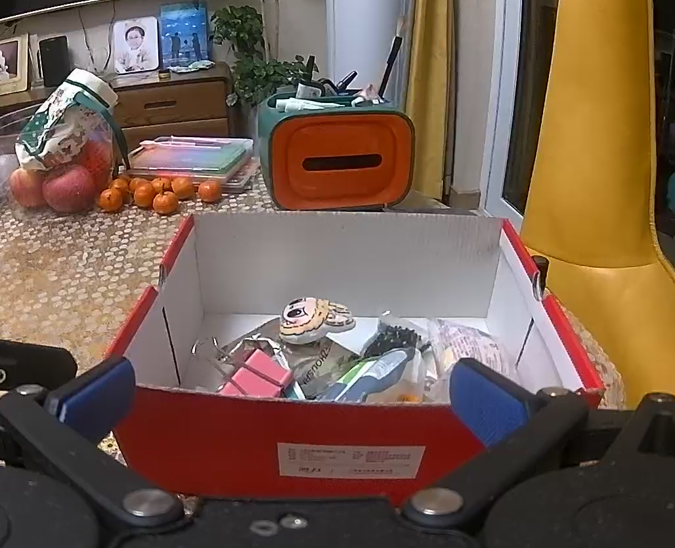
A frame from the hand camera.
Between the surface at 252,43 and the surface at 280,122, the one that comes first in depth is the surface at 280,122.
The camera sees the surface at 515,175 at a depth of 1.65 m.
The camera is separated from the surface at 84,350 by 0.40 m.
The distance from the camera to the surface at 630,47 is 0.42 m.
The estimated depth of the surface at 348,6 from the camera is 1.56 m.
